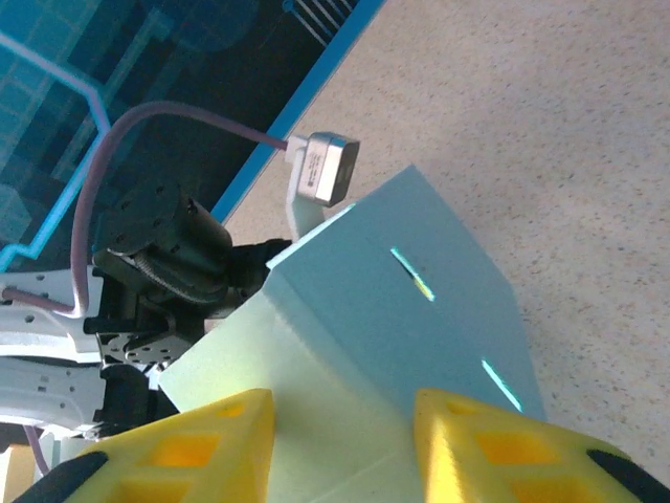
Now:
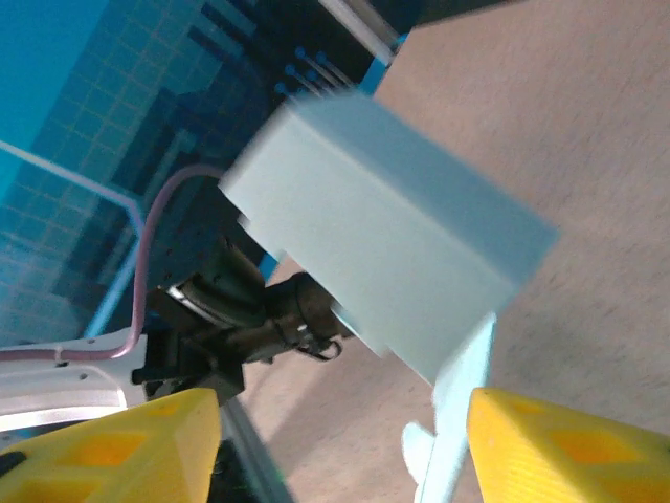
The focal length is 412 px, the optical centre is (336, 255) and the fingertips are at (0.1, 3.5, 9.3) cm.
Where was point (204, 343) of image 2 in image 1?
[162, 304]
